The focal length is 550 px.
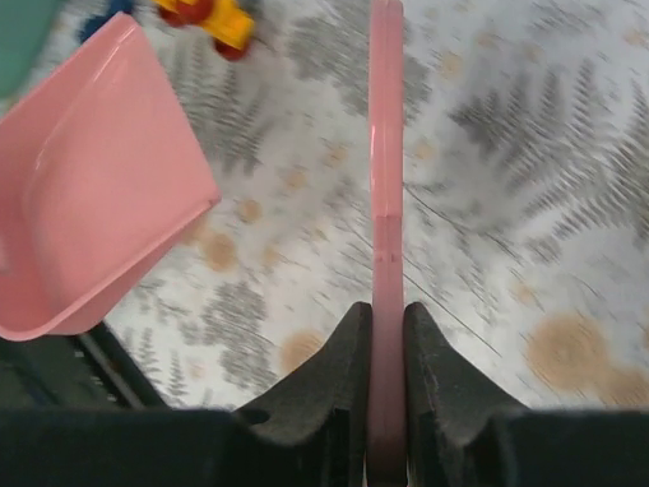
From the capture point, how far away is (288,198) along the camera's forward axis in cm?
39.7

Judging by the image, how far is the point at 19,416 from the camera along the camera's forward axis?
0.036 m

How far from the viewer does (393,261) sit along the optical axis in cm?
14.8

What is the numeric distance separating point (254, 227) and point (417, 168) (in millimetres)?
128

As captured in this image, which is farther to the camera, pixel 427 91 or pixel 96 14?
pixel 96 14

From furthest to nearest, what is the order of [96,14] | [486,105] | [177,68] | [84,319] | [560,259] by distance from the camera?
[96,14]
[177,68]
[486,105]
[560,259]
[84,319]

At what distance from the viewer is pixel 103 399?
464mm

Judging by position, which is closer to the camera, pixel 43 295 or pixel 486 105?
pixel 43 295

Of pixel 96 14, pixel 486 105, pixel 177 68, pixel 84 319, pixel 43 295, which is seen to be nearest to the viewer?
pixel 84 319

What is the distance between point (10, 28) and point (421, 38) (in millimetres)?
348

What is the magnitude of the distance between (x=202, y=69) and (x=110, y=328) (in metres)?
0.219

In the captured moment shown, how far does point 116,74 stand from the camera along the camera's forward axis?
1.006 ft

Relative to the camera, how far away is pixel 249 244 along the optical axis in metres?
0.410

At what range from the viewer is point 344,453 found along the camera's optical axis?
3.07 inches

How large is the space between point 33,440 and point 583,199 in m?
0.322

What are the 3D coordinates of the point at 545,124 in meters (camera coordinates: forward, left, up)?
(0.318, -0.133, 0.072)

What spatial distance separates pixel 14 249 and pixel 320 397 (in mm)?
270

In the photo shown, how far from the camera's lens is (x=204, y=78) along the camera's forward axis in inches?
17.20

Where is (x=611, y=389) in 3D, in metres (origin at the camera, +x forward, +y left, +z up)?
(0.293, -0.162, -0.083)

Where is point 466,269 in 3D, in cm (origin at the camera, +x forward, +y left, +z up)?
(33.6, -8.9, -1.6)

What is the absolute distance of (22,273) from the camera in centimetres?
29.5

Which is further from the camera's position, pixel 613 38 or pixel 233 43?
pixel 233 43

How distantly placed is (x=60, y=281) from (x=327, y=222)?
16.4cm
